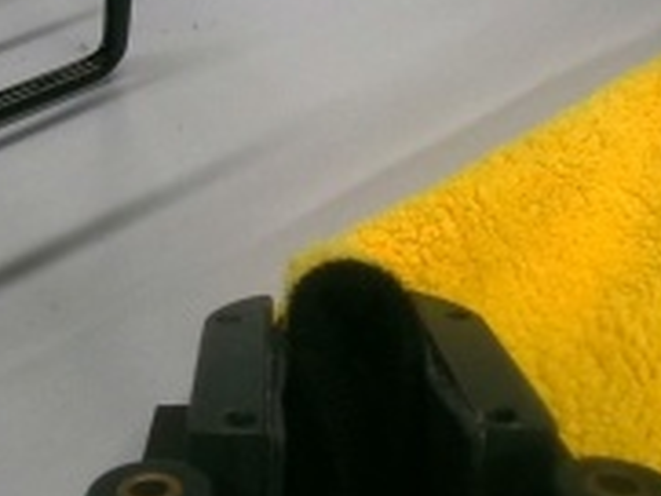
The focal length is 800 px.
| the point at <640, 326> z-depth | 10.8 cm |
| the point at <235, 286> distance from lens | 12.1 cm |
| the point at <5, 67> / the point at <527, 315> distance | 9.3 cm |
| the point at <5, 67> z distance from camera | 13.2 cm |
